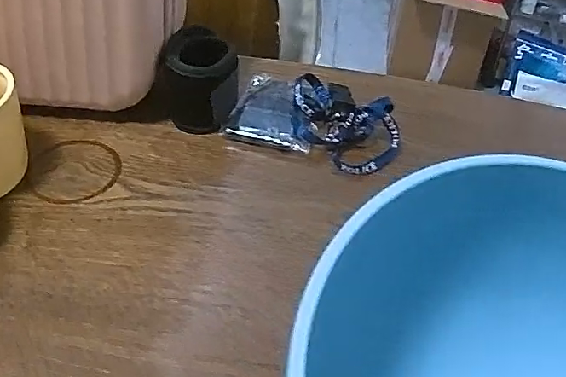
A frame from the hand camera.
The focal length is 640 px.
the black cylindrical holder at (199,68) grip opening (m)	0.063
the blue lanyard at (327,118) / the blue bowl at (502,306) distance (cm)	37.7
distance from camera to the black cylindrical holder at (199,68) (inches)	19.3
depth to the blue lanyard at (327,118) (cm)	54.8
